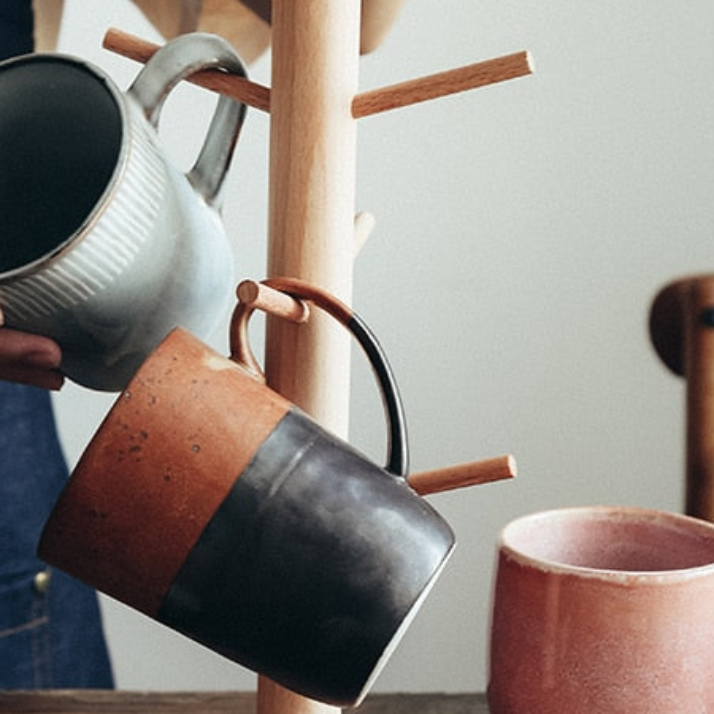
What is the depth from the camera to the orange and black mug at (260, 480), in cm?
56.6
